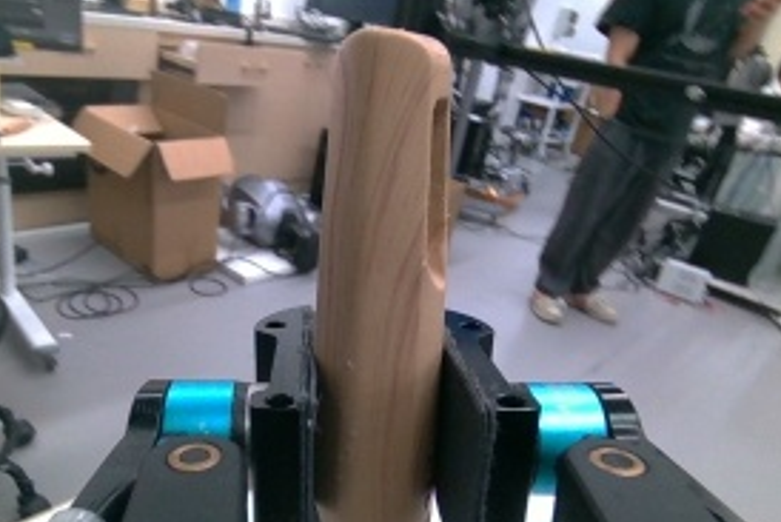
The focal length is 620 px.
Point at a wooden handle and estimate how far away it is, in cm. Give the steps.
Position in the image: (380, 286)
Opposite edges: (318, 349), (441, 354)
Size in pixels = √((441 − 318)² + (354 − 349)²) = 123 px
Actual size ≈ 1.7 cm
Depth = focal length × actual size / size in pixels = 620 × 1.7 / 123 = 8.6 cm
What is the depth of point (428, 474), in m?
0.090
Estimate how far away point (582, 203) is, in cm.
226.2
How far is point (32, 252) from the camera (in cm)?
233.6
